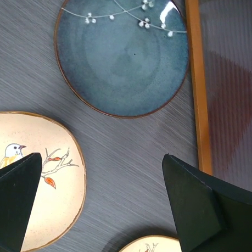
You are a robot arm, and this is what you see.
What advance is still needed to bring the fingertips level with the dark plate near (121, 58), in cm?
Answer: 22 cm
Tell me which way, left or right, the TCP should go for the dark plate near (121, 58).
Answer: right
